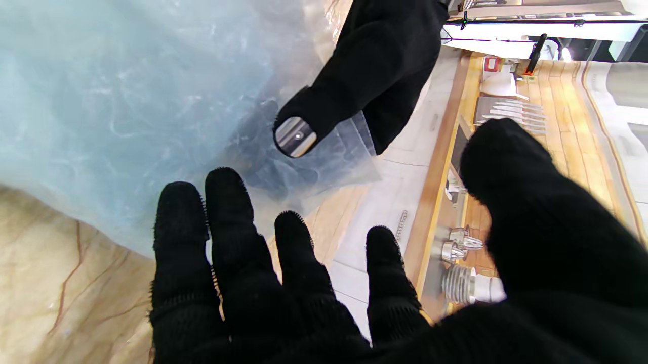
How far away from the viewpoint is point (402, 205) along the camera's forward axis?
586mm

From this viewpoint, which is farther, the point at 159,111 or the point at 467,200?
the point at 467,200

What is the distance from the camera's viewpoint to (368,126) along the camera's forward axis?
0.549 ft

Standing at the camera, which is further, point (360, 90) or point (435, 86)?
point (435, 86)

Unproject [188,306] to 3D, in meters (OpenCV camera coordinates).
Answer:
(-0.039, 0.036, 0.079)

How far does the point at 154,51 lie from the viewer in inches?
5.05

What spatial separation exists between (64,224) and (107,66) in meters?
0.072

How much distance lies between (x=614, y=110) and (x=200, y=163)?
909 mm

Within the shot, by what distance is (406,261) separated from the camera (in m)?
0.496

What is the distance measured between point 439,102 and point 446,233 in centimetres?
47.6

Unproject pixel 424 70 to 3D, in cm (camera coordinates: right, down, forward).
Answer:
(5.7, -6.3, 15.6)

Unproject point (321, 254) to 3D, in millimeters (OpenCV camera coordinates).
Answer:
(-3, 117, 443)

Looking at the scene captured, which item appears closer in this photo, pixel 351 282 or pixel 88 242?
pixel 88 242

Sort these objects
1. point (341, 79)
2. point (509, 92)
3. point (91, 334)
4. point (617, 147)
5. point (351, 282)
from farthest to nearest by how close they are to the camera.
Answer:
1. point (509, 92)
2. point (617, 147)
3. point (351, 282)
4. point (91, 334)
5. point (341, 79)

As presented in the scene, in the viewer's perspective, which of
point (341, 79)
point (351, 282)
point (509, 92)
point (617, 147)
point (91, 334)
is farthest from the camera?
point (509, 92)

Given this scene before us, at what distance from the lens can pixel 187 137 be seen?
0.148 meters

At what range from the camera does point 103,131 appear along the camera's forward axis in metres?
0.115

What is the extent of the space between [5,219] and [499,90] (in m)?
0.963

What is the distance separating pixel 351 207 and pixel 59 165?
0.454 metres

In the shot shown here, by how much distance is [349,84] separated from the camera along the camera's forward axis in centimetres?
11.7

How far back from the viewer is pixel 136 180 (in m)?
0.130

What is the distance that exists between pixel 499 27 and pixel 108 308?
81.36 inches

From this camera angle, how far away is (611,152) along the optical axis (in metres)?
0.541
